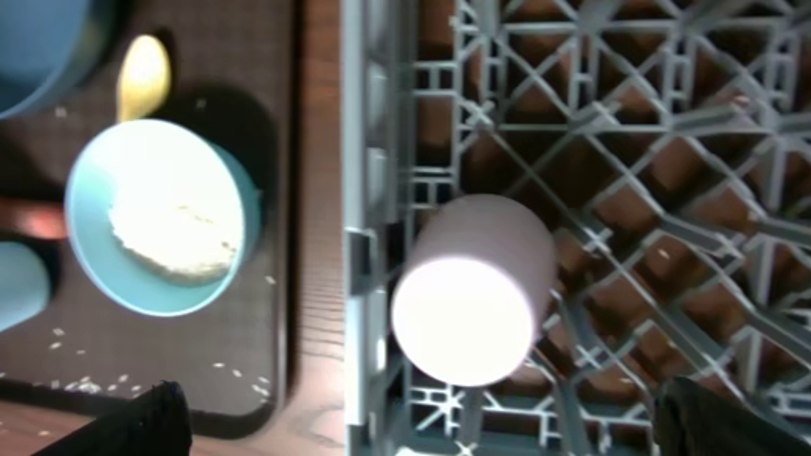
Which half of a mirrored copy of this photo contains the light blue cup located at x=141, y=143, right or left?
Right.
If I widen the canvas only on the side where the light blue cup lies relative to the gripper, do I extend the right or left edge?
Left.
